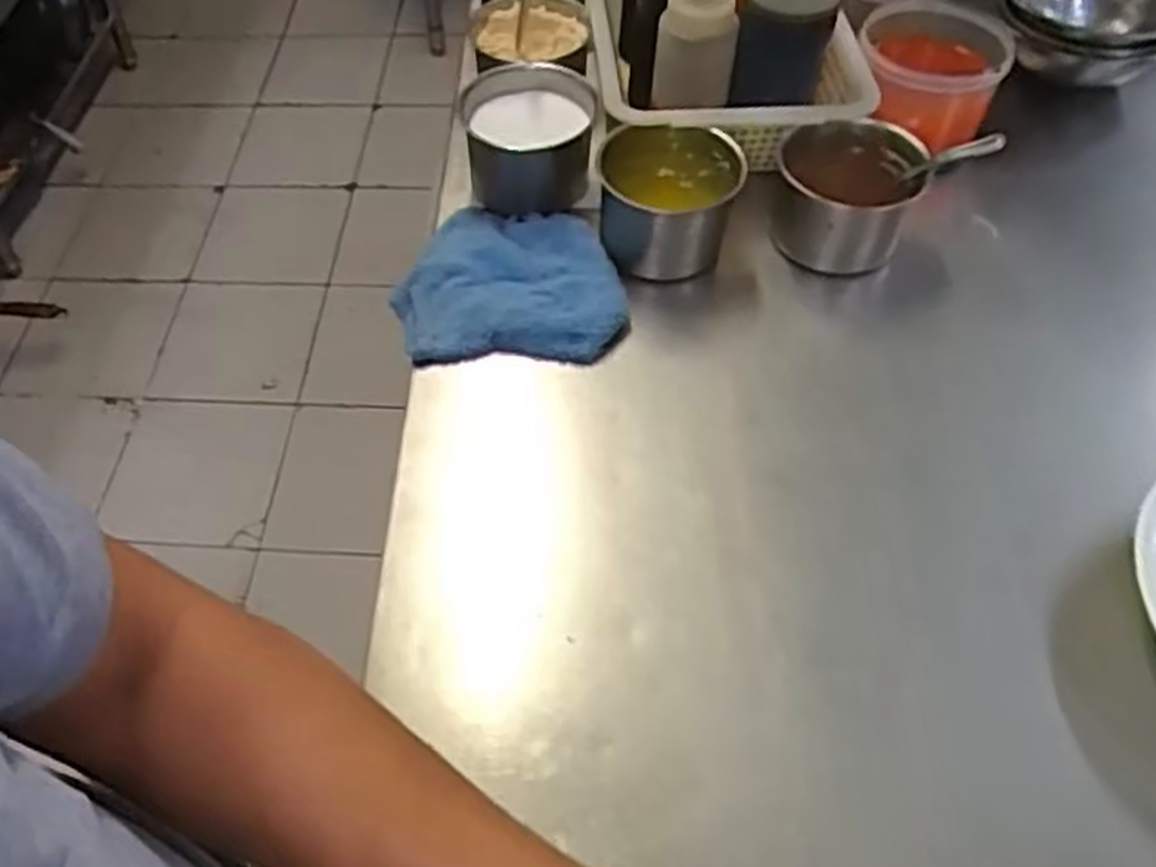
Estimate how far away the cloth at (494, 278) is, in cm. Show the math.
Edges: (391, 294), (626, 294)
True size ≈ 19.8 cm
Size in pixels = 626 - 391 = 235 px
Focal length ≈ 960 px
Distance from the camera = focal length × true size / size in pixels = 960 × 19.8 / 235 = 80.9 cm
